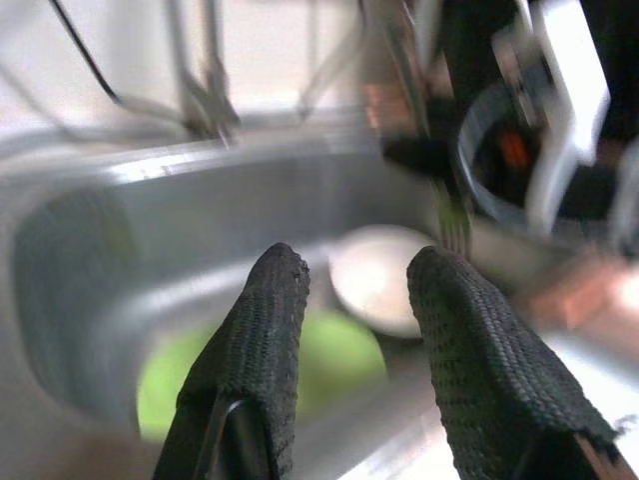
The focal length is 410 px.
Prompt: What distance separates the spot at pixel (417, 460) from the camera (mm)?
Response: Looks like 164 mm.

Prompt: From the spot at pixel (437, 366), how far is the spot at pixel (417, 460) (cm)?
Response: 10.6 cm or so.

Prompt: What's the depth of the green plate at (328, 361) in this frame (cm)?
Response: Looks like 40.8 cm.

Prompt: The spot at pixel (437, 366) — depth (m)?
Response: Roughly 0.081 m.

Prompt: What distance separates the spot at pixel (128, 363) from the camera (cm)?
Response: 40.0 cm or so.

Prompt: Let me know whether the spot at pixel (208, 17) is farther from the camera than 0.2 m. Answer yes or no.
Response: Yes

